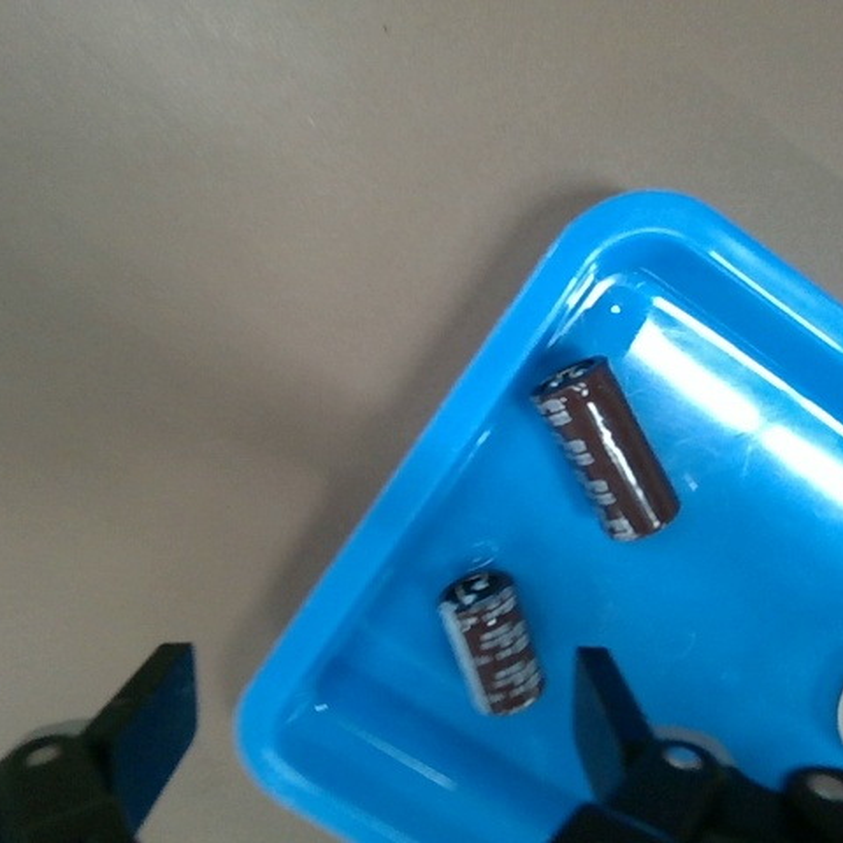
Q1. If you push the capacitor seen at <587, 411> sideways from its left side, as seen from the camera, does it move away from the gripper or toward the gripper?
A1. away from the gripper

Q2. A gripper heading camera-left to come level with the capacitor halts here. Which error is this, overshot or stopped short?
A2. overshot

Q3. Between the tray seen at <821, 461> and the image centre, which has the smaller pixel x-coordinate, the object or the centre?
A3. the centre

